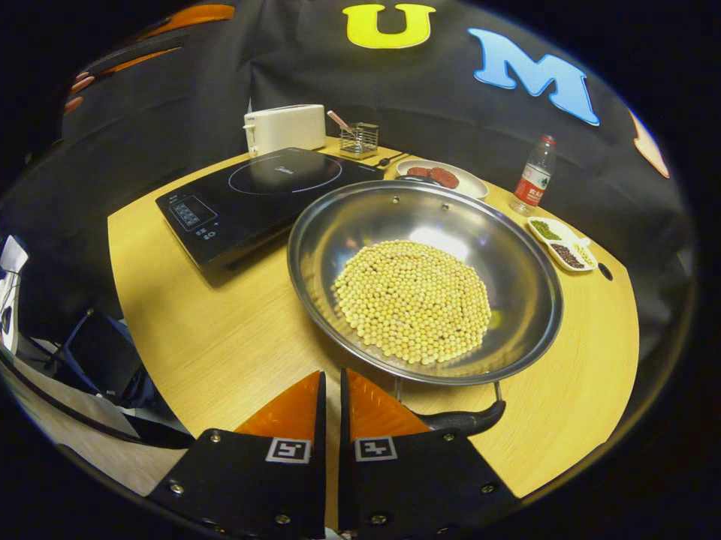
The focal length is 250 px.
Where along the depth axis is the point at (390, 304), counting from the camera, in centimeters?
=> About 22.6 centimeters from the camera.
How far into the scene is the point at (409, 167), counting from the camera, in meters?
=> Maybe 0.507 meters.
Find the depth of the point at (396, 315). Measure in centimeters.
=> Depth: 21.7 centimeters.
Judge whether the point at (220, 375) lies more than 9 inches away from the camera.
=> No
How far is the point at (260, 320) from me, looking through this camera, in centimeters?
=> Approximately 21.1 centimeters.
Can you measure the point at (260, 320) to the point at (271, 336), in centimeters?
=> Somewhere around 2.3 centimeters.
